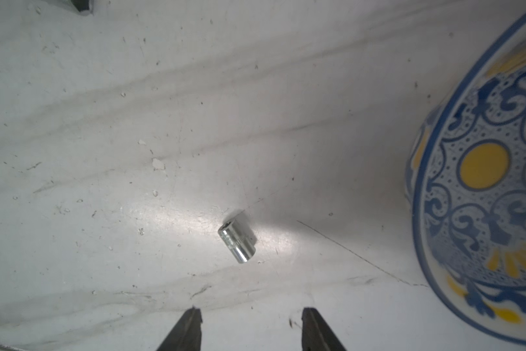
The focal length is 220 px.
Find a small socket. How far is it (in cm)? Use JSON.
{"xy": [238, 241], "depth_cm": 13.9}
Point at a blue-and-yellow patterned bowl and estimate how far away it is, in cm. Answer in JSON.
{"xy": [494, 189], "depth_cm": 11.7}
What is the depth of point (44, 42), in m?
0.129
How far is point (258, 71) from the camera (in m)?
0.121
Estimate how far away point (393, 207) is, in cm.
13.2
